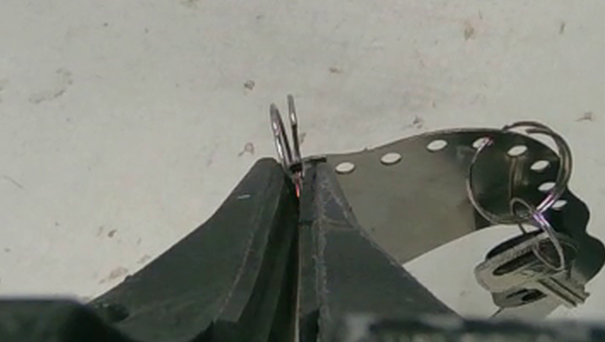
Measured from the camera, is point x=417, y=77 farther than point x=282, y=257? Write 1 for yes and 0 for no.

1

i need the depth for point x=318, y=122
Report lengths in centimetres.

The camera is 34.0 cm from point x=318, y=122.

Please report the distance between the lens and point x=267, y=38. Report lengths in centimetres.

37.5 cm.

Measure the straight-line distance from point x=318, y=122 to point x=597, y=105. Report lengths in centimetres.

Around 12.2 cm, point to point.

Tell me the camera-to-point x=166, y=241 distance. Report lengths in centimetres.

Maybe 32.9 cm.

